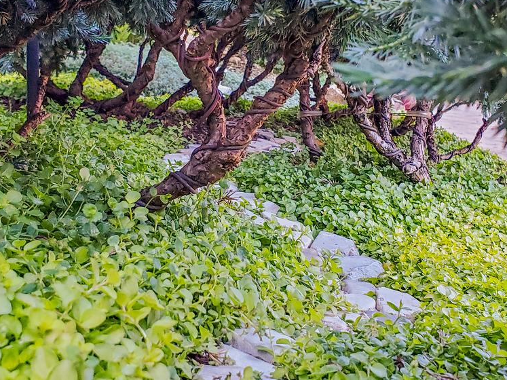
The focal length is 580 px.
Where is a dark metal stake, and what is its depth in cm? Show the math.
Position in the image: (32, 73)
Edge pixels: (30, 117), (35, 35)
Apparent size = sqrt((35 - 30)^2 + (117 - 35)^2) = 82 px
True size: about 19.0 cm
Depth = focal length * true size / apparent size = 580 * 19.0 / 82 = 134.4 cm
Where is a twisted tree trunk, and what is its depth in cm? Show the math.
Position in the image: (234, 136)
Edge pixels: (153, 208), (305, 42)
Apparent size = sqrt((305 - 153)^2 + (208 - 42)^2) = 225 px
True size: about 33.1 cm
Depth = focal length * true size / apparent size = 580 * 33.1 / 225 = 85.3 cm
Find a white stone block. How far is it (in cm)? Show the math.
Position in the image: (260, 343)
Edge pixels: (230, 340), (289, 345)
Apparent size = sqrt((289 - 230)^2 + (345 - 340)^2) = 59 px
True size: about 7.0 cm
Depth = focal length * true size / apparent size = 580 * 7.0 / 59 = 68.8 cm
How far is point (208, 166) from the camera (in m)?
0.84
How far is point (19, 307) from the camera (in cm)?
52.5
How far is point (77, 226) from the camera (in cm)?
72.4
